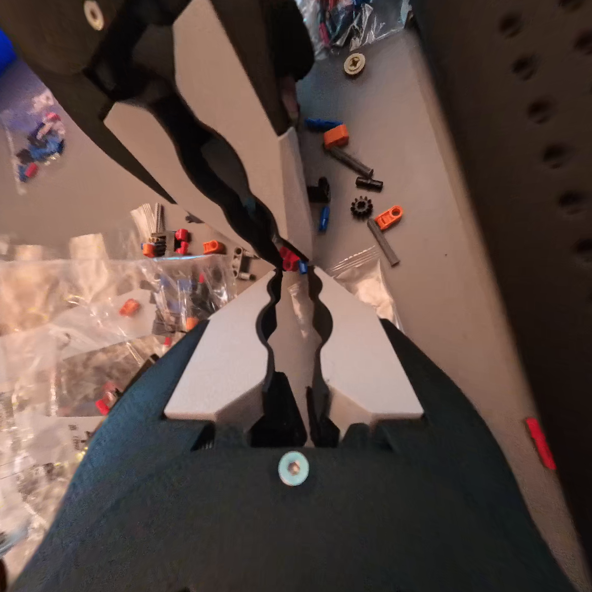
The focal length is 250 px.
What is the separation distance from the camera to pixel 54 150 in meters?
0.245

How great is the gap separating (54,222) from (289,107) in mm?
279

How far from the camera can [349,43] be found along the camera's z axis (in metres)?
0.160

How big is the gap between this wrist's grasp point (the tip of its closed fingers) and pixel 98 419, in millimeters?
186

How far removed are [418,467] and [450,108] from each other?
0.172 metres

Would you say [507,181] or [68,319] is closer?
[507,181]

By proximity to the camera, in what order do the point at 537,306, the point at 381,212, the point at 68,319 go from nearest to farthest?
the point at 537,306 → the point at 381,212 → the point at 68,319

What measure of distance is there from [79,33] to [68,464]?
0.878ft

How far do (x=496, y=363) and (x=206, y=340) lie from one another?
0.147 metres

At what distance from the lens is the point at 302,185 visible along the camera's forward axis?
0.111 meters

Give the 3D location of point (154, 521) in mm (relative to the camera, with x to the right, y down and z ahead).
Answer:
(-24, 39, 43)

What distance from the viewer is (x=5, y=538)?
0.234 m

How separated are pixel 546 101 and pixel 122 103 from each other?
180mm

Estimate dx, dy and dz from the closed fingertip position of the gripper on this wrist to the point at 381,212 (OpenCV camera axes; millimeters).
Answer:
(53, -36, 1)

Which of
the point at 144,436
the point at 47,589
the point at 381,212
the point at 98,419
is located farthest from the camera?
the point at 98,419

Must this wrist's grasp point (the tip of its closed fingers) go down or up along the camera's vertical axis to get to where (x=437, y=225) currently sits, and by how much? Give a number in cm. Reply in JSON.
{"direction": "up", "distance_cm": 2.5}

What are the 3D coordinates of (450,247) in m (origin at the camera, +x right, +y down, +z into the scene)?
(0.088, -0.028, 0.141)

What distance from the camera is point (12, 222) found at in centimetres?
27.0

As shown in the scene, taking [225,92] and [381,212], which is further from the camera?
[381,212]

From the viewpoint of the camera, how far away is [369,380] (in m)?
0.071

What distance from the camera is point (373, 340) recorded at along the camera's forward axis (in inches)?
3.32

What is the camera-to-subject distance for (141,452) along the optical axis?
2.17 inches

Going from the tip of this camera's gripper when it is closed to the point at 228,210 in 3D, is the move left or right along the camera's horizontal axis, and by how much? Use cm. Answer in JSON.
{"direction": "left", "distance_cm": 3.3}

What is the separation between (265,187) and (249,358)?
71mm

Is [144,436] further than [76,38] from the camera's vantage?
No

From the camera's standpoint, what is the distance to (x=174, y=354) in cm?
7.9

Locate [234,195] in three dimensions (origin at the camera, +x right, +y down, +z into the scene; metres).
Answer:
(-0.031, -0.051, 0.126)
